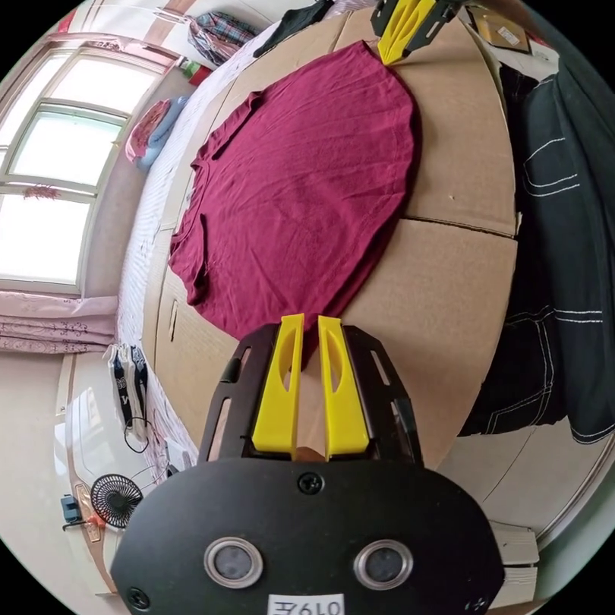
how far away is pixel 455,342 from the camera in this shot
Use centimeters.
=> 18.0 cm or so.
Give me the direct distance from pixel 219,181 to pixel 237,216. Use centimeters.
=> That's roughly 18.6 cm.
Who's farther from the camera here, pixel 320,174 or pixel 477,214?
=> Looks like pixel 320,174.
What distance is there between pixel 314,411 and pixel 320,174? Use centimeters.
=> Approximately 33.7 cm.
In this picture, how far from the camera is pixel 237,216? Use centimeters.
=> The camera is 40.1 cm from pixel 237,216.
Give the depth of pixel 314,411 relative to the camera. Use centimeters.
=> That's 27.1 cm.
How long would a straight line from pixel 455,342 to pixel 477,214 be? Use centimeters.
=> 13.7 cm
